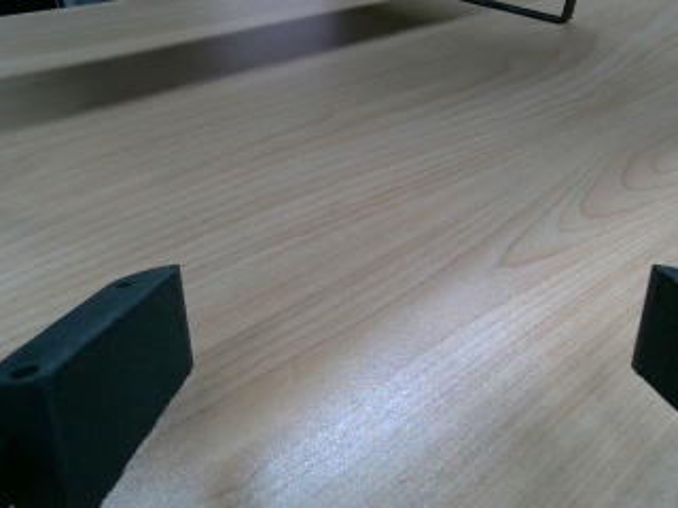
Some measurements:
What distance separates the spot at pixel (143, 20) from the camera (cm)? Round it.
59 cm
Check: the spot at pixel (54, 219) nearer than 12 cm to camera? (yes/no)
No
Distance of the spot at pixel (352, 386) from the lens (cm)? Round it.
18 cm
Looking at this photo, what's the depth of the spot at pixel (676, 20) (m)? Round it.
0.54 m
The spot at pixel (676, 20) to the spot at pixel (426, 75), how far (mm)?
374 mm
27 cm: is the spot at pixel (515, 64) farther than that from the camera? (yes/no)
Yes
